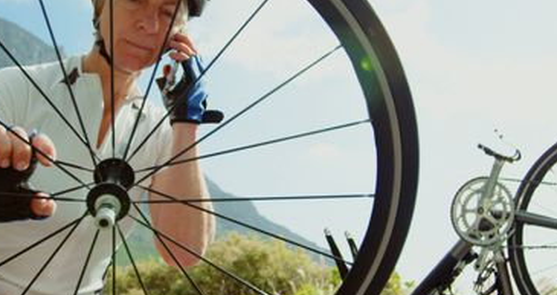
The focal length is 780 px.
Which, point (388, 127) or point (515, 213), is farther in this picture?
point (515, 213)

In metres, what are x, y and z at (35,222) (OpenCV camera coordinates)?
(-0.62, 0.19, 1.97)

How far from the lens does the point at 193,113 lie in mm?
1846

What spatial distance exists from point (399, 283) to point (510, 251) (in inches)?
130

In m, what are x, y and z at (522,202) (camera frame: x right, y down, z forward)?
(1.03, 0.23, 3.32)

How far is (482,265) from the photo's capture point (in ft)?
9.13

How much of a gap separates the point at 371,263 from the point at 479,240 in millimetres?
1315

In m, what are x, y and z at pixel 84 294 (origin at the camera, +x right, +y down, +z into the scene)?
(-0.52, 0.39, 2.06)

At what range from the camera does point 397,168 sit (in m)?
1.40

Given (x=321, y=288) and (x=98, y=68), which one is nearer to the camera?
(x=98, y=68)

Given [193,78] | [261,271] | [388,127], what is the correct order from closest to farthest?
1. [388,127]
2. [193,78]
3. [261,271]

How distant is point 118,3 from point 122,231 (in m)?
0.58

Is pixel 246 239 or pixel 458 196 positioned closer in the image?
pixel 458 196

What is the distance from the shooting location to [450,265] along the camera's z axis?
2687 millimetres

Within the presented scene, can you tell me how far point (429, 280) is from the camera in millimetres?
2687

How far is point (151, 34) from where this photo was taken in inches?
75.7

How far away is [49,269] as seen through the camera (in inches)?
78.7

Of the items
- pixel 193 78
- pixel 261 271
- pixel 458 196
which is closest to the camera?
pixel 193 78

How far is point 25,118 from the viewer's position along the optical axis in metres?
2.03

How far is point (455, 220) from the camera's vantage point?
267 centimetres

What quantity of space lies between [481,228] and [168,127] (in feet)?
3.82

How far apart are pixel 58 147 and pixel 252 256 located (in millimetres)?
7762
